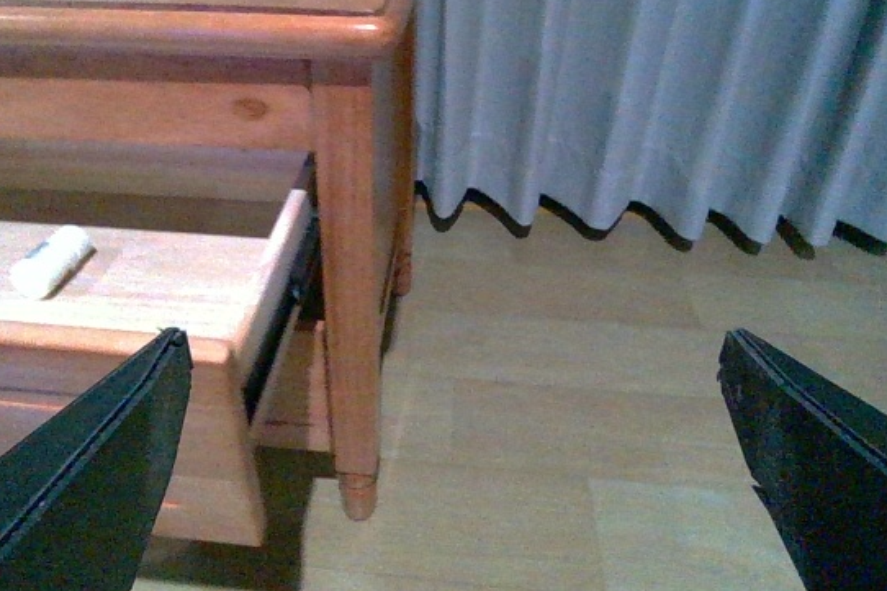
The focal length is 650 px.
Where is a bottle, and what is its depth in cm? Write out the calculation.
Location: (49, 259)
Opposite edges: (38, 246), (68, 281)
Size in the image = sqrt((68 - 38)^2 + (281 - 246)^2) = 46 px
True size ≈ 3.1 cm
Depth = focal length * true size / size in the image = 650 * 3.1 / 46 = 43.8 cm
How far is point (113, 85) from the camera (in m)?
0.403
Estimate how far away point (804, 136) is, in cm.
98.8
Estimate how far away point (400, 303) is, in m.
0.948
